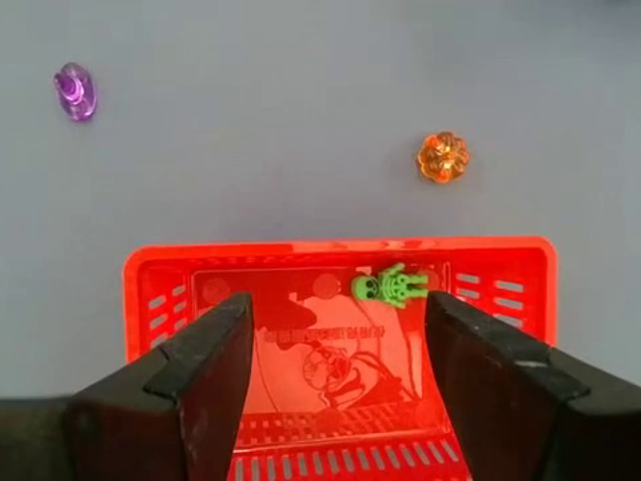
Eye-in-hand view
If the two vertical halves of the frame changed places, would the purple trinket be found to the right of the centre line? Yes.
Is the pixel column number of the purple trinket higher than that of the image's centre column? No.
